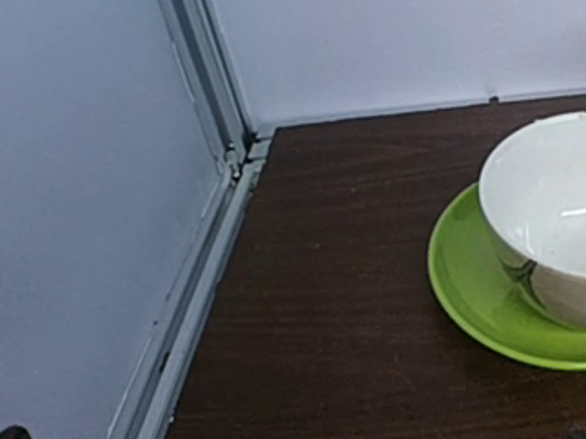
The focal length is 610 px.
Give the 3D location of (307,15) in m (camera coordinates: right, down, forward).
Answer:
(0.012, -0.160, 0.460)

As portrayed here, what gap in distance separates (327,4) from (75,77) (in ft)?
0.70

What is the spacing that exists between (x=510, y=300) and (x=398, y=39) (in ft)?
0.84

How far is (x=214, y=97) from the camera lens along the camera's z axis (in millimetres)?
494

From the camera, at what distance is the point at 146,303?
38.0 cm

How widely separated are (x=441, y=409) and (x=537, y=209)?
0.355ft

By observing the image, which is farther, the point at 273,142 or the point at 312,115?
the point at 312,115

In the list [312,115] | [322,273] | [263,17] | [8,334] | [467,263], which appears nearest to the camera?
[8,334]

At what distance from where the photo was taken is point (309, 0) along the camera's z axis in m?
0.45

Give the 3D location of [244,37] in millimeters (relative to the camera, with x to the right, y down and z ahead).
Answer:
(-40, -148, 480)

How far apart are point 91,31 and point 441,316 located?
261 millimetres

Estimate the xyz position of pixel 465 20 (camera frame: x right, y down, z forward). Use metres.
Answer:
(0.133, -0.151, 0.438)

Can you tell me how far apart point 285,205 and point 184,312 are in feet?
0.33

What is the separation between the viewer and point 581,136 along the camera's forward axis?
28.3 centimetres

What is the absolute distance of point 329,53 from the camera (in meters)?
0.48

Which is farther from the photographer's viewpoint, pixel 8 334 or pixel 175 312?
pixel 175 312

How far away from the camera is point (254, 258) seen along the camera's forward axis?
0.37 meters

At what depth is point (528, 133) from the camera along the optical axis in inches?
11.12

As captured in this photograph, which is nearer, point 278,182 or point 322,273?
point 322,273

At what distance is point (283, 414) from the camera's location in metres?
0.28

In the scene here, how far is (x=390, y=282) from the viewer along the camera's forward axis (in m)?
0.33

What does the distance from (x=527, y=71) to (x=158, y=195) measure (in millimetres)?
300

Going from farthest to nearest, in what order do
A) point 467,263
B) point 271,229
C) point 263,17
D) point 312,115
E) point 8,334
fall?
point 312,115 → point 263,17 → point 271,229 → point 467,263 → point 8,334
